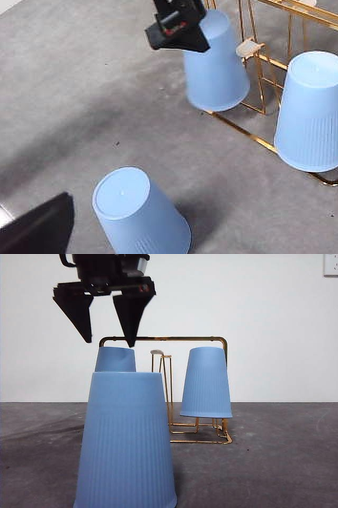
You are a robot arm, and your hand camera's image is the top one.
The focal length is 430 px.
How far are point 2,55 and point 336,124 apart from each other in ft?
2.119

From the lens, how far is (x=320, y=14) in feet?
1.322

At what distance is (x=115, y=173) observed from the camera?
428 millimetres

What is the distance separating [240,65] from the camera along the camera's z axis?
1.647 feet

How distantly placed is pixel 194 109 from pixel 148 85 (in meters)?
0.098

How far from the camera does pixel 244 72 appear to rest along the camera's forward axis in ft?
1.683

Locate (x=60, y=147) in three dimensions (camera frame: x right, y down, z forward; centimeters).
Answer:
(-15.1, 2.8, 63.5)

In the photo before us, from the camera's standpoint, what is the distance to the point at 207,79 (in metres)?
0.496

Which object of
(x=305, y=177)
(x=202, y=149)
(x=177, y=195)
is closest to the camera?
(x=305, y=177)

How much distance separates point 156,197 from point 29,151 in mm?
297

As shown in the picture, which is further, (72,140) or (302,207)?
(72,140)

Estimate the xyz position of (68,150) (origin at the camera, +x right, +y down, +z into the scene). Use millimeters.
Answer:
(-139, 32, 626)

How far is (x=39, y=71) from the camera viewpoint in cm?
76.5

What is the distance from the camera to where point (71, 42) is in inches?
31.36

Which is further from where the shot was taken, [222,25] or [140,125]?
[140,125]

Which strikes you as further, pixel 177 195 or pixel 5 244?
pixel 177 195

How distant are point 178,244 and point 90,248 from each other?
11.5cm

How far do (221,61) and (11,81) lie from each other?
432 millimetres

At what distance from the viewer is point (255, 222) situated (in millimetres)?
474

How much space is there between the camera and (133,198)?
1.323 ft

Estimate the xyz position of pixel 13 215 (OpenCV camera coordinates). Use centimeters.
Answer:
(-19.3, 11.0, 58.0)

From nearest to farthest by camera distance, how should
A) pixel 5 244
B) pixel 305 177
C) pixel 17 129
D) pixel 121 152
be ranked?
1. pixel 5 244
2. pixel 305 177
3. pixel 121 152
4. pixel 17 129

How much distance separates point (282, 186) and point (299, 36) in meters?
0.268
